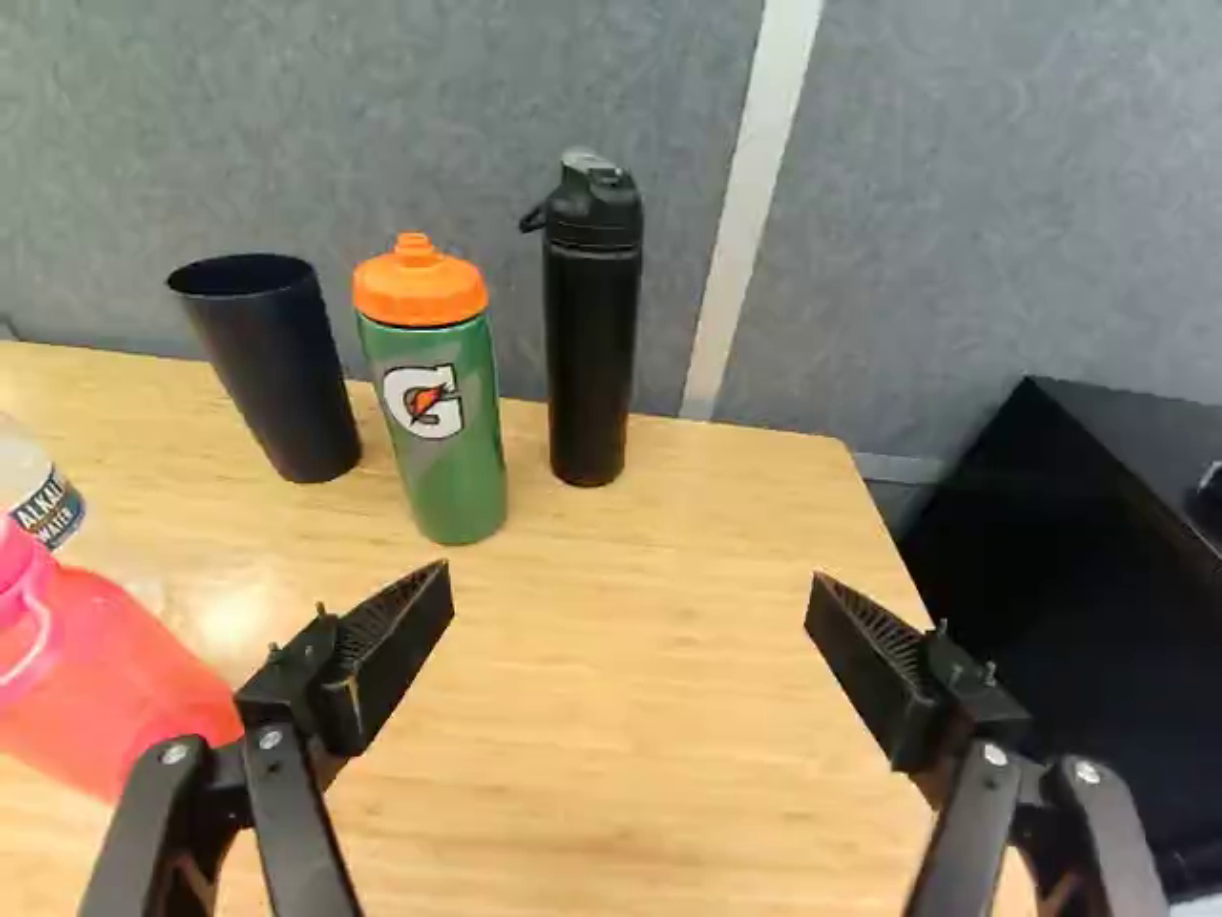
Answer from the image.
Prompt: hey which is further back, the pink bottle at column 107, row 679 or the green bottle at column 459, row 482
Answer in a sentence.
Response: That's the green bottle.

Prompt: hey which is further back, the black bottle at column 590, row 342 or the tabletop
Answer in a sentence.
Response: That's the black bottle.

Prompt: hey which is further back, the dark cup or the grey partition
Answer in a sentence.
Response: That's the grey partition.

